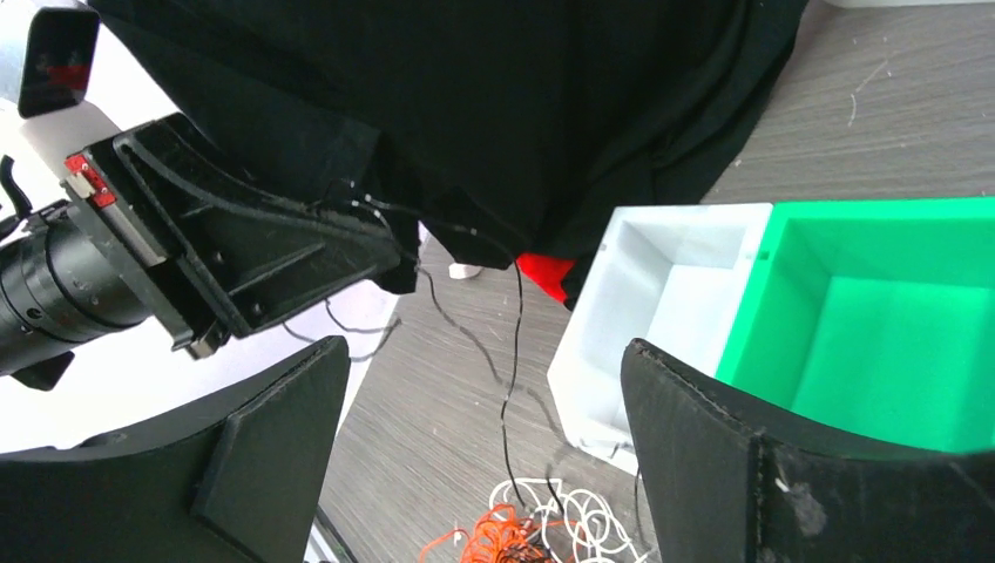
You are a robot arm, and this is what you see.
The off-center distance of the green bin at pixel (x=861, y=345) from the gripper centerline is 8.8 inches right.
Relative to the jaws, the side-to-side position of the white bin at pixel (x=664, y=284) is 5.8 inches right.
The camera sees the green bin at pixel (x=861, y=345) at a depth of 11.7 inches.
